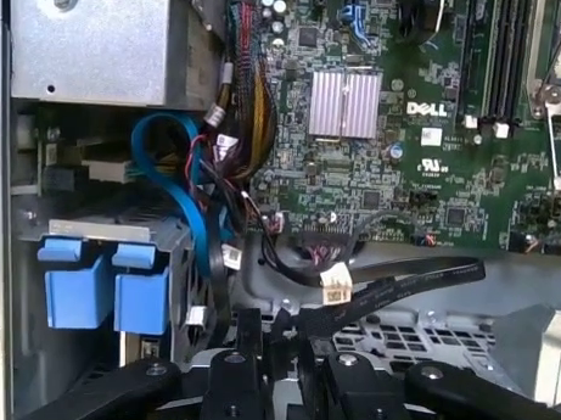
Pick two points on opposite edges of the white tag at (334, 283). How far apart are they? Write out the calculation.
True size: about 1.5 cm
Opposite edges: (320, 285), (352, 281)
Size in the image = sqrt((352 - 320)^2 + (285 - 281)^2) = 32 px
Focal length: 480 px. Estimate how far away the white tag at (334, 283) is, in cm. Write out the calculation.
Depth = focal length * true size / size in the image = 480 * 1.5 / 32 = 22.5 cm
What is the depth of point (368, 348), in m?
0.303
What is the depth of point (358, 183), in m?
0.326
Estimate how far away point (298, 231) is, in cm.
33.3
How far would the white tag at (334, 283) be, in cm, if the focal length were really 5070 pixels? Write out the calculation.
Depth = focal length * true size / size in the image = 5070 * 1.5 / 32 = 237.7 cm
